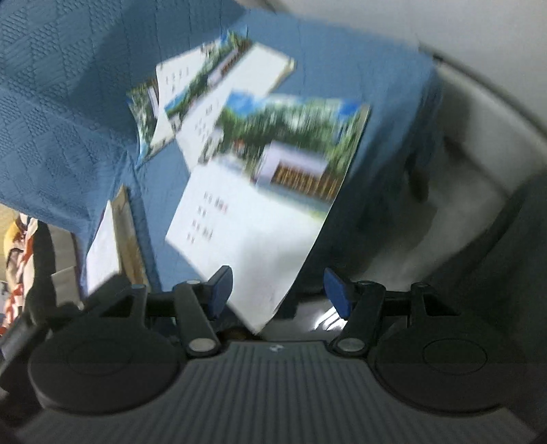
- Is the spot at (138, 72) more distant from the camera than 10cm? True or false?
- true
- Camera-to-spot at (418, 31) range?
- 23.5cm
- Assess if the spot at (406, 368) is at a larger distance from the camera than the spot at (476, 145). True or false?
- false
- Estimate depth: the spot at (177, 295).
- 8.2cm
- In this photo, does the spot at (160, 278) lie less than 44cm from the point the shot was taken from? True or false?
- true
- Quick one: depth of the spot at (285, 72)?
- 24.7cm
